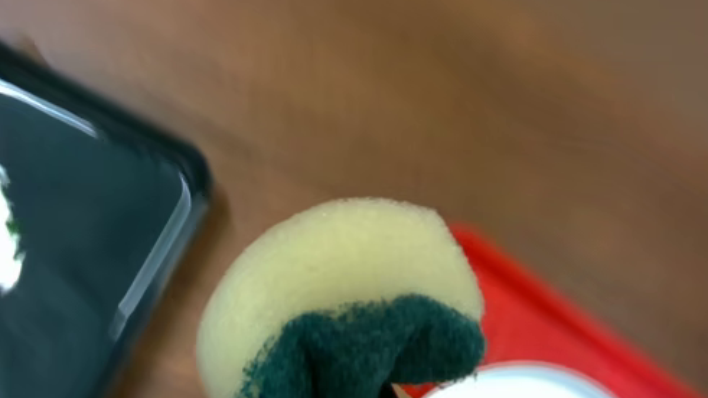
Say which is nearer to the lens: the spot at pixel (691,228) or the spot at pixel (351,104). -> The spot at pixel (351,104)
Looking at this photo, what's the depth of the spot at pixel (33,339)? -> 23.0 cm
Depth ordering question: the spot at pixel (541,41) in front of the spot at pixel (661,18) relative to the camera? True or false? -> True
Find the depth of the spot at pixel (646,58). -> 47.6 cm
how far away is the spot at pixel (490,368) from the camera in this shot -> 33.4 cm
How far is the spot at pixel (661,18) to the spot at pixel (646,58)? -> 6.1 cm
